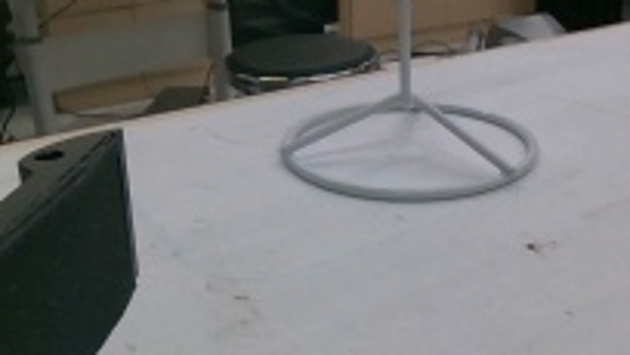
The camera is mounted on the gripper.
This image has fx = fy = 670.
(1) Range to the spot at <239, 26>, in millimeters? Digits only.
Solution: 2722
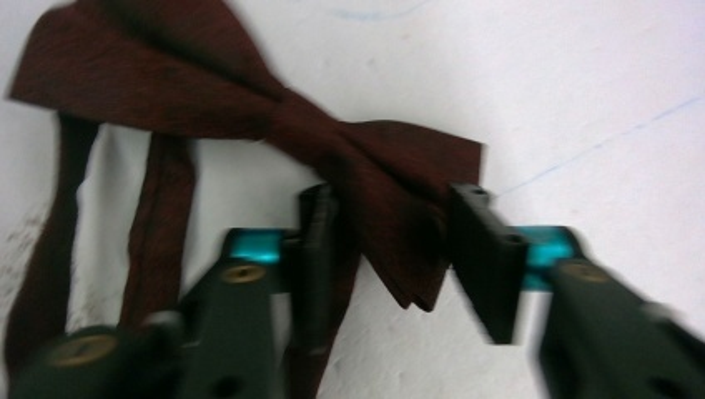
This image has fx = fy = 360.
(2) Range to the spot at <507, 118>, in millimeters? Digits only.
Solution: 127
